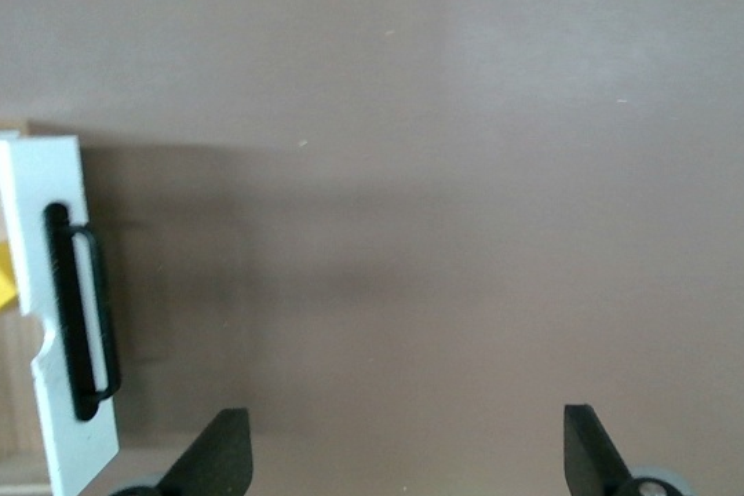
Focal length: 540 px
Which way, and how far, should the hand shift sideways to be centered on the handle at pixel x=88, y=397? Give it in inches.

11.9 inches left.

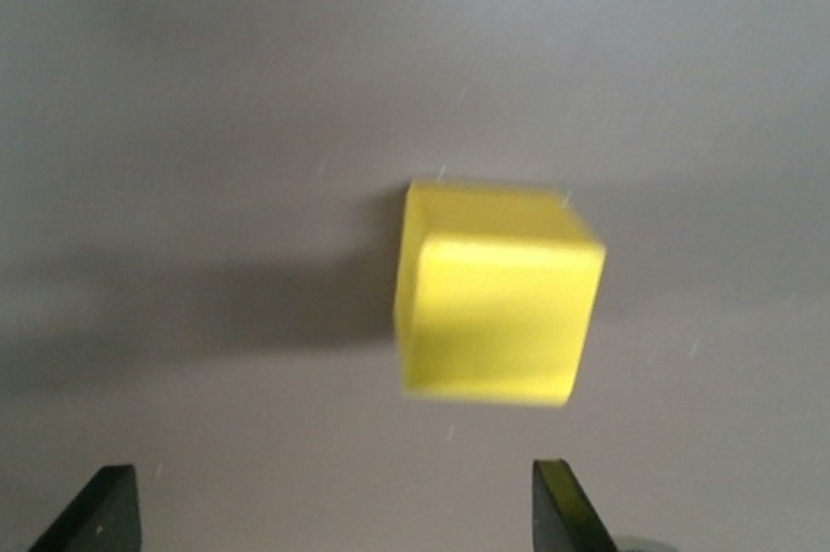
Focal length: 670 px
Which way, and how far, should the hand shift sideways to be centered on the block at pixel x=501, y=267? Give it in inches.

1.7 inches right.

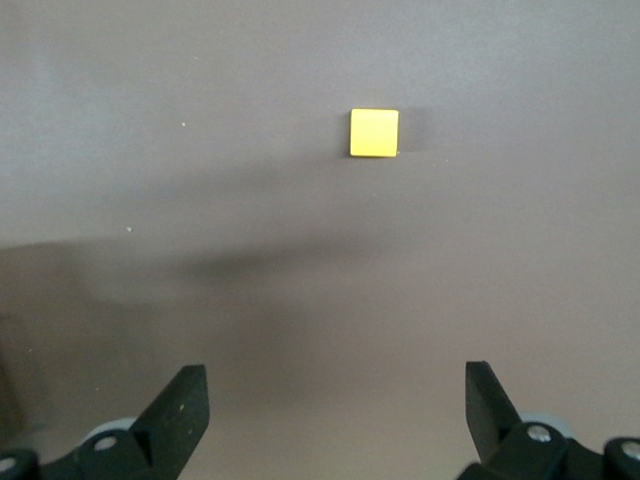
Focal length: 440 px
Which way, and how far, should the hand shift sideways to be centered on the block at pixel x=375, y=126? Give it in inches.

0.9 inches right.

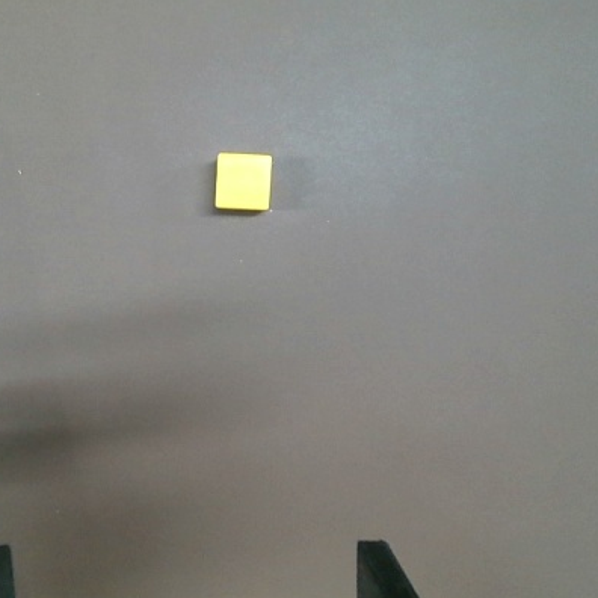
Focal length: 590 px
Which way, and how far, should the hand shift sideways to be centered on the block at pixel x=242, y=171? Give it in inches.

1.2 inches right.

